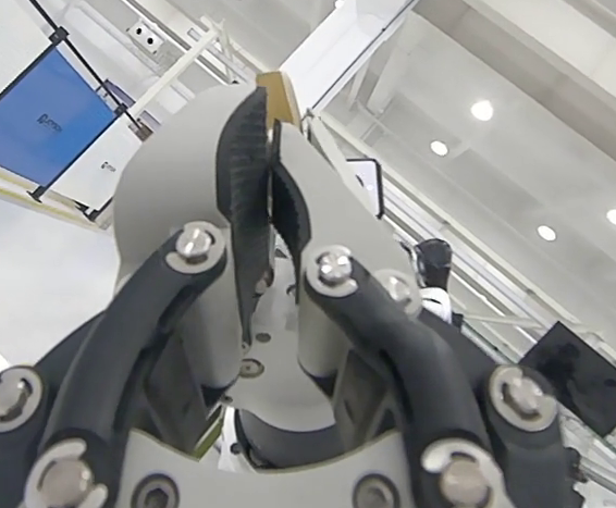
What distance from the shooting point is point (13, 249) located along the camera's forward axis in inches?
114.24

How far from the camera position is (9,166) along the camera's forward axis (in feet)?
12.140

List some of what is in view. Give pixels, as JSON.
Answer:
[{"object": "small brass key", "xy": [280, 93]}]

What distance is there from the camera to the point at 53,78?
333.4 centimetres

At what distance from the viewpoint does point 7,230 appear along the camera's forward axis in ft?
9.976
